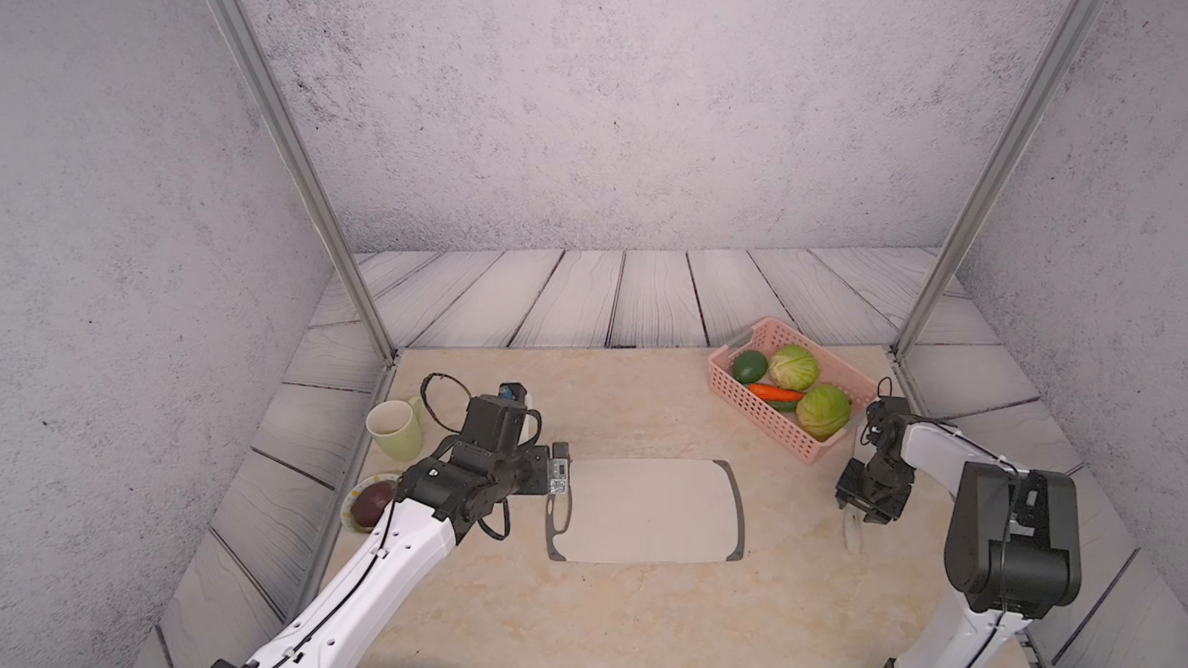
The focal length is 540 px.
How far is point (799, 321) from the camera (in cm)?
122.4
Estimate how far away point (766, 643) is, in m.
0.828
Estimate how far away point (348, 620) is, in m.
0.437
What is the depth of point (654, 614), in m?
0.861
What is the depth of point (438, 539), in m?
0.507
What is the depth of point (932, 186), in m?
0.977
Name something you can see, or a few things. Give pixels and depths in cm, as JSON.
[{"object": "dark green avocado", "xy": [749, 367], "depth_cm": 115.0}, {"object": "orange carrot", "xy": [770, 393], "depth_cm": 111.6}]
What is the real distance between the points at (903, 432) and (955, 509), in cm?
18.6
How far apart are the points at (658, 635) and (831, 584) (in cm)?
29.8
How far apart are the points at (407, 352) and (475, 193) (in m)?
0.444
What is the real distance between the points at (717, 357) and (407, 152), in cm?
68.7
